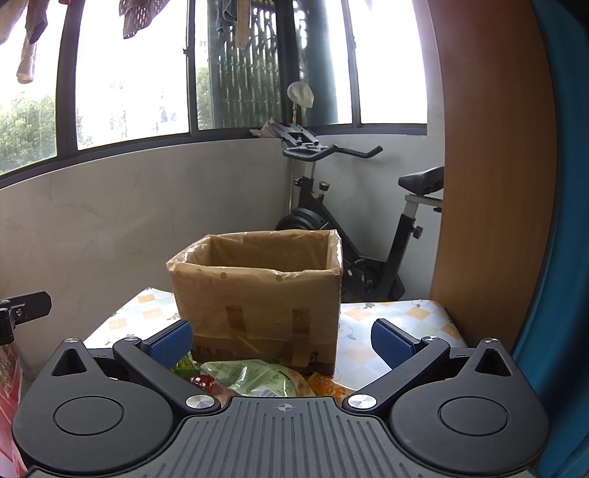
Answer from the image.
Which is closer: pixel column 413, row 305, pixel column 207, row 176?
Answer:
That would be pixel column 413, row 305.
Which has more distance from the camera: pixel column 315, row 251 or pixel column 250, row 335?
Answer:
Pixel column 315, row 251 is farther.
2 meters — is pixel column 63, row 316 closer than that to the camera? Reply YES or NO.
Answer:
YES
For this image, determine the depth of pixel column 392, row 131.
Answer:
Somewhere near 1.330 meters.
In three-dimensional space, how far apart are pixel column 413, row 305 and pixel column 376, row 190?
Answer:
That's roughly 0.919 meters.
